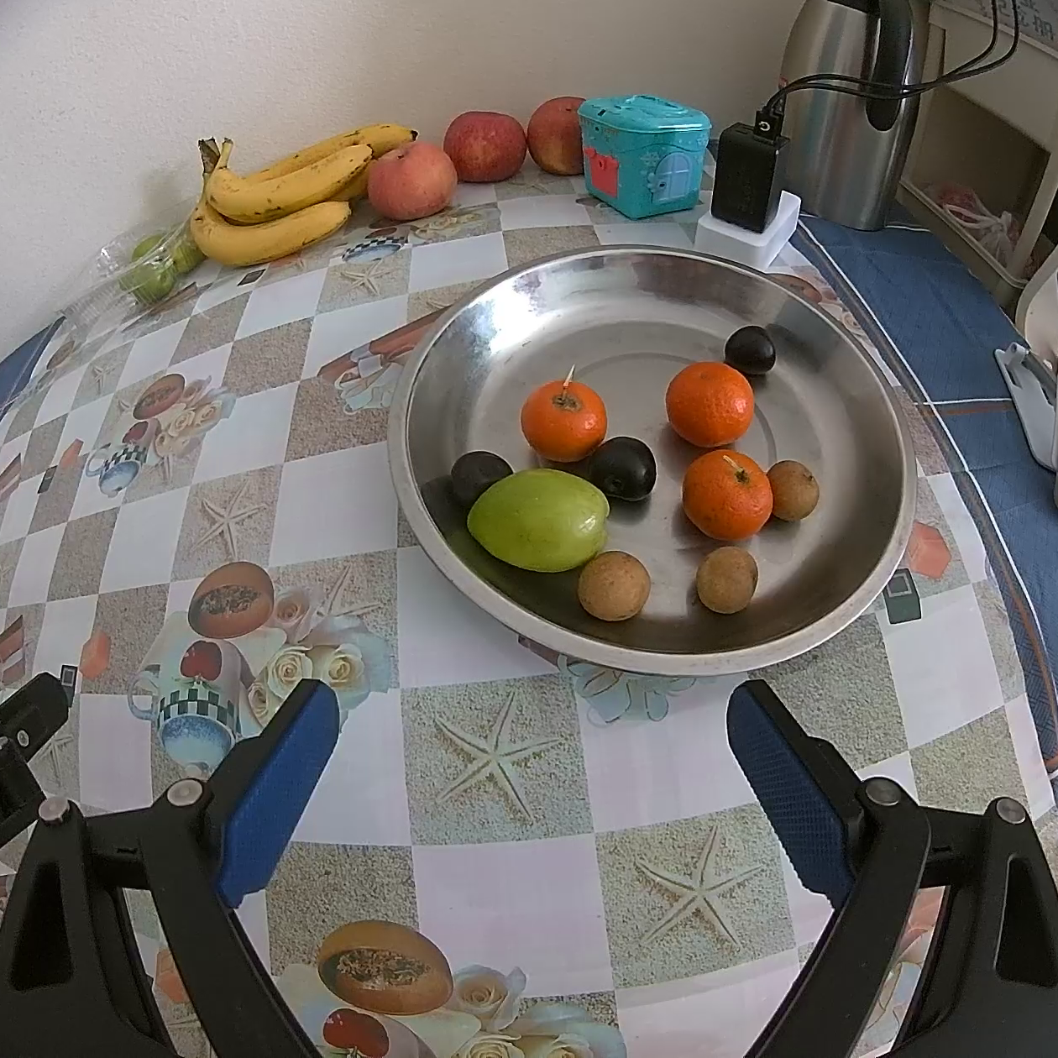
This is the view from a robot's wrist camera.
Is it false that the green fruit near (x=542, y=521) is smaller than the steel bowl near (x=626, y=316) in real life?
no

Lit by the same flash from equal distance, which of the green fruit near (x=542, y=521) or the steel bowl near (x=626, y=316) would block more of the light?
the steel bowl

